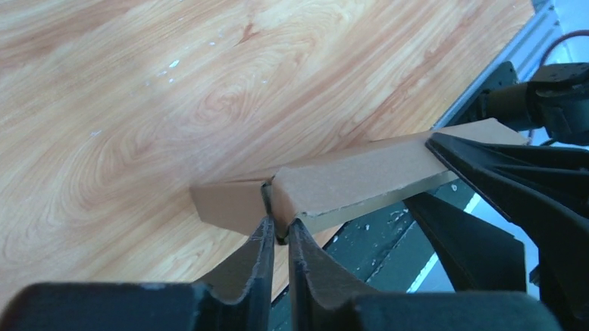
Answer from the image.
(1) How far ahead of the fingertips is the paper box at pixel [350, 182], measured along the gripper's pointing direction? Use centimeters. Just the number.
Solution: 1.8
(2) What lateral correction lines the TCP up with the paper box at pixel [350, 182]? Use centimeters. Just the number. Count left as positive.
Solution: -3.3
